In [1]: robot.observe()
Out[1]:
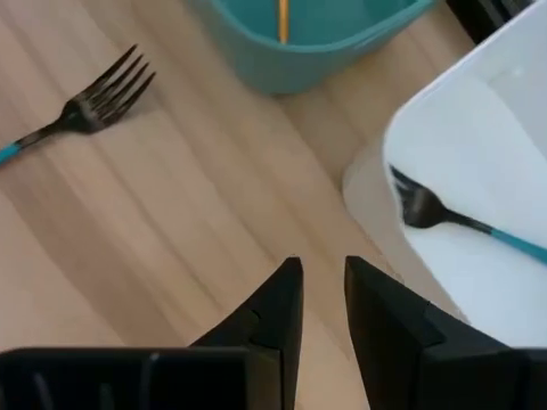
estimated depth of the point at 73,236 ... 19.2 cm
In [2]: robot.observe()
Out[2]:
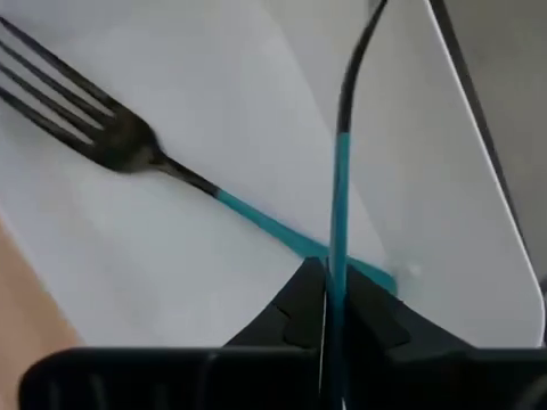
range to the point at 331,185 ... 18.9 cm
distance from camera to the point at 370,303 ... 7.5 cm
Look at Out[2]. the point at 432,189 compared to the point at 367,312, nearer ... The point at 367,312
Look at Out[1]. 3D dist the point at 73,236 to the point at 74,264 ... 1.4 cm
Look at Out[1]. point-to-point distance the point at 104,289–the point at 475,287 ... 20.6 cm
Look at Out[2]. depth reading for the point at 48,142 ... 15.0 cm
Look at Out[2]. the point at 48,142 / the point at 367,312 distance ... 14.0 cm
